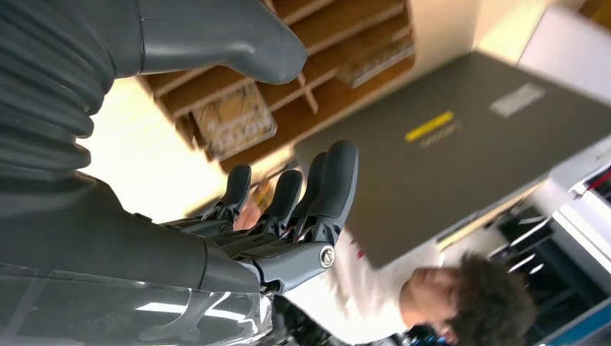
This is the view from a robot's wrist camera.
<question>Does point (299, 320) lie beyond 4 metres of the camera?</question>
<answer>No.</answer>
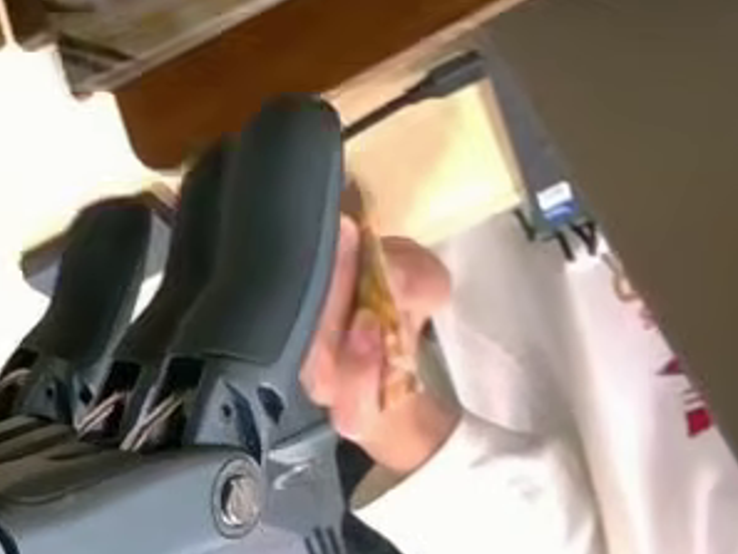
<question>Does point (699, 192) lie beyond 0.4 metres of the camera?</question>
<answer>No.</answer>
